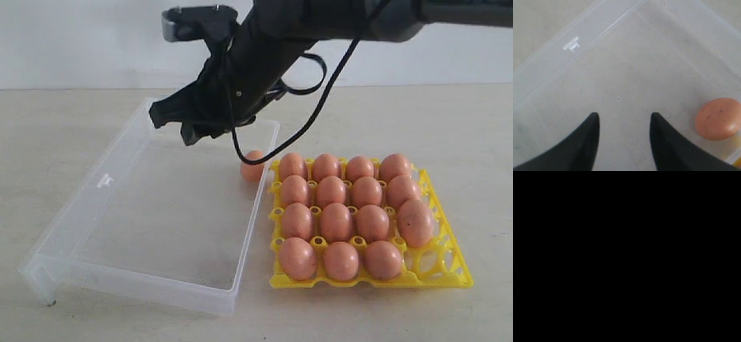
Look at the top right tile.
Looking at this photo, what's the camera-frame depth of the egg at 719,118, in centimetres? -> approximately 19.1 centimetres
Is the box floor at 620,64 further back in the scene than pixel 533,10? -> no
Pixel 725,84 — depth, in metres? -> approximately 0.239 metres
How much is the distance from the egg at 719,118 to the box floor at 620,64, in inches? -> approximately 6.1 inches
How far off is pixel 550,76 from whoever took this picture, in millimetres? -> approximately 297 millimetres
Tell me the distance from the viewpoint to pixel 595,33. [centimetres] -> approximately 30.0 centimetres
